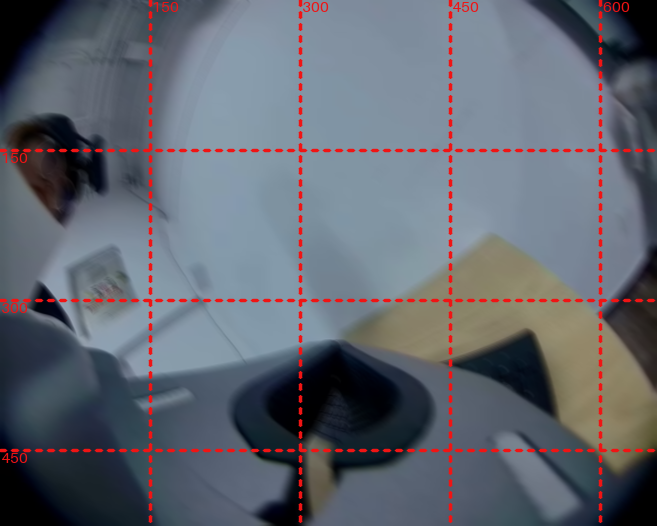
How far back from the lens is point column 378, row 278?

47.6 centimetres

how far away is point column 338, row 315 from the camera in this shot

59.3 centimetres

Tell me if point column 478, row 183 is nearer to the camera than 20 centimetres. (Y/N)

N

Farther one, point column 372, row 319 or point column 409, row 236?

point column 372, row 319

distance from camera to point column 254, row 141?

47.0 centimetres

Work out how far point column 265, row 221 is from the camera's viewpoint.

57.0 centimetres

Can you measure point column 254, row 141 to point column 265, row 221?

28.7 centimetres

